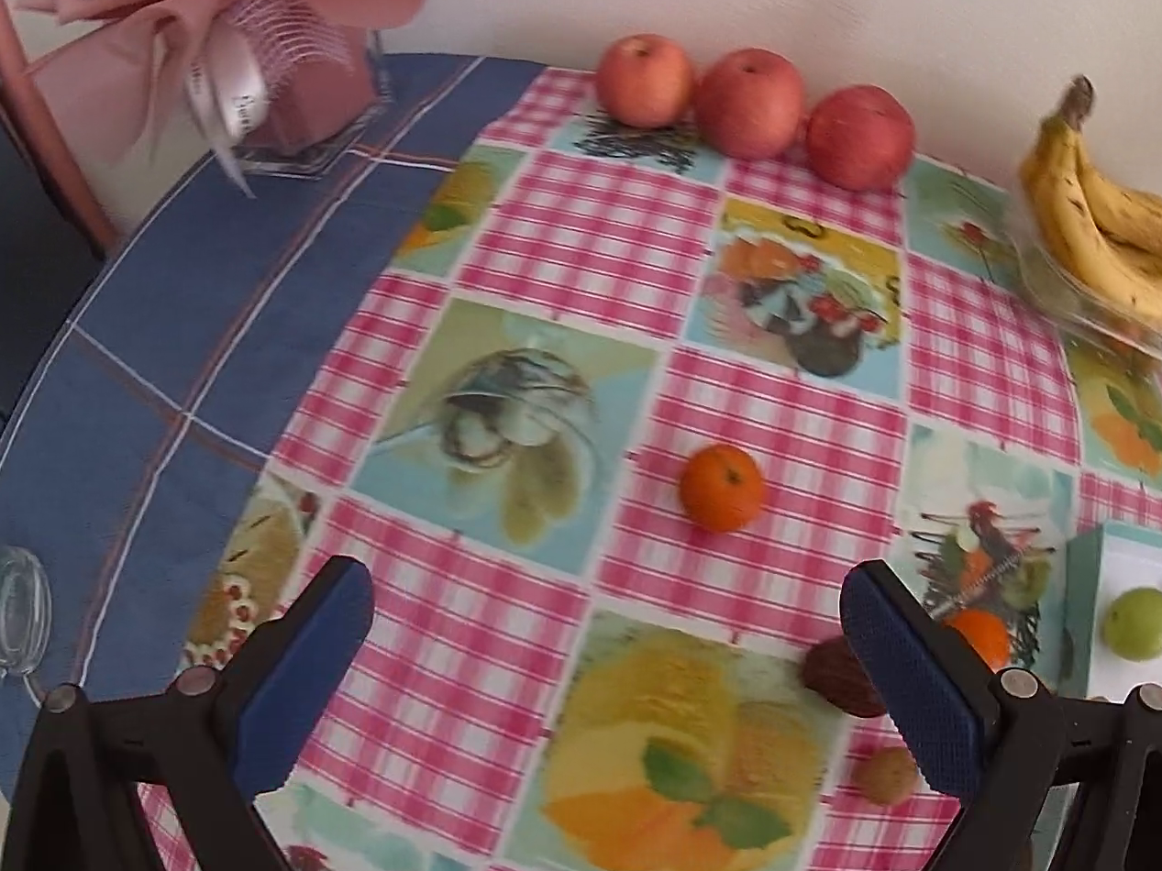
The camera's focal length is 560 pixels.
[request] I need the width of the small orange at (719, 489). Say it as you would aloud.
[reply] Thirty-five millimetres.
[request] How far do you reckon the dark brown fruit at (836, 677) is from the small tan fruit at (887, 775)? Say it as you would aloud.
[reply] Forty-nine millimetres.
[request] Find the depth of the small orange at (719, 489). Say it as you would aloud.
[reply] Two hundred twelve millimetres.
